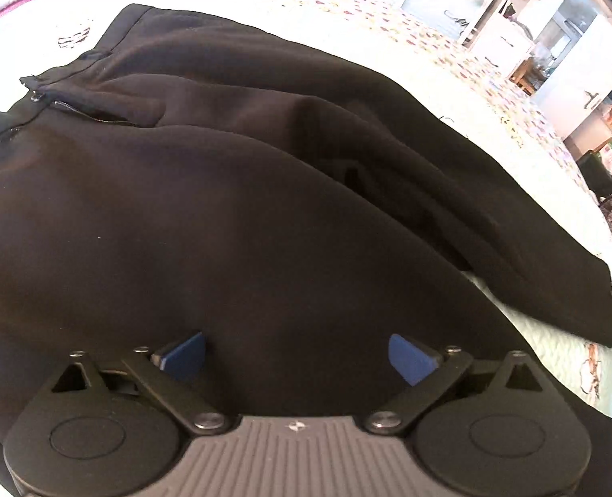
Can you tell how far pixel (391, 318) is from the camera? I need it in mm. ~146mm
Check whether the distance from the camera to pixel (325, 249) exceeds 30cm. Nope
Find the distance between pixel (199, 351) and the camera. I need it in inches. ~4.7in
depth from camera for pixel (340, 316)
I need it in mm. ~141mm
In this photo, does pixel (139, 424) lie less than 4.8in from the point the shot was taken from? Yep
